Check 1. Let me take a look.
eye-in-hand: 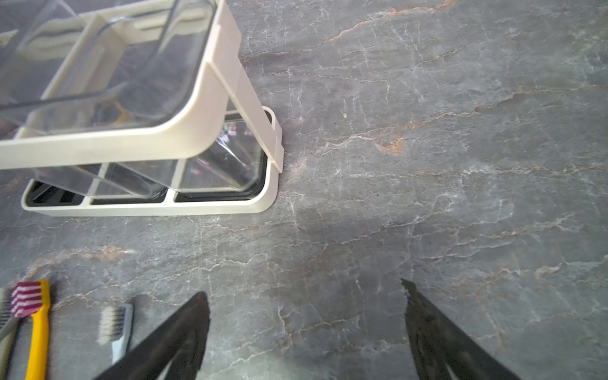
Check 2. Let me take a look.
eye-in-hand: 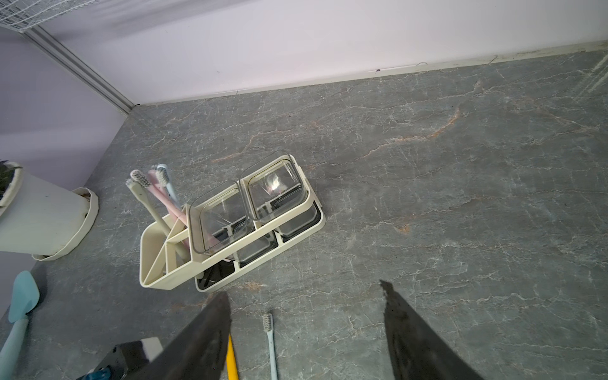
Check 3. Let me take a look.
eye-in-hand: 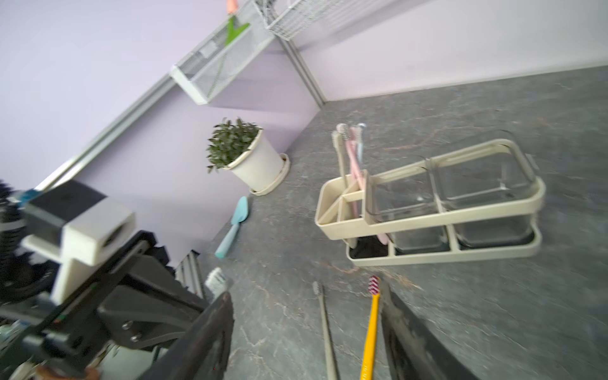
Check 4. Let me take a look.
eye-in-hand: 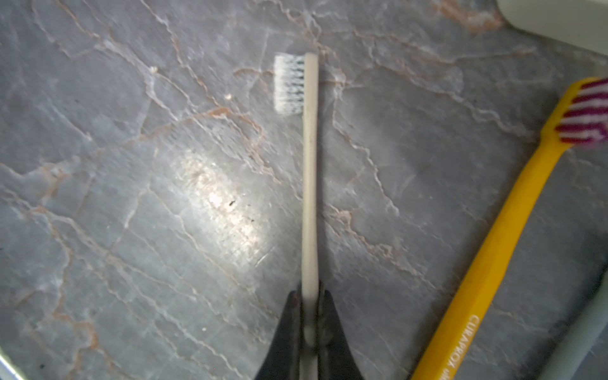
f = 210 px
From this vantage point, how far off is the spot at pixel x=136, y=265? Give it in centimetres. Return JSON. {"answer_cm": 10.0}
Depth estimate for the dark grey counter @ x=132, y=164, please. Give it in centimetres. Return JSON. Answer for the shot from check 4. {"answer_cm": 9.5}
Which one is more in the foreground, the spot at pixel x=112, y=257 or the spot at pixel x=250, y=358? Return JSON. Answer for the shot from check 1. {"answer": "spot at pixel x=250, y=358"}
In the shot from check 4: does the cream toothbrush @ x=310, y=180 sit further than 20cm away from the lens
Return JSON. {"answer": false}
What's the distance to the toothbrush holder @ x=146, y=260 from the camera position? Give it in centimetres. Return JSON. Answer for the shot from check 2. {"answer_cm": 27.2}
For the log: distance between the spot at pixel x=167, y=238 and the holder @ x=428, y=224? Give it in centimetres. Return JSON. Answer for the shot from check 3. {"answer_cm": 74.2}
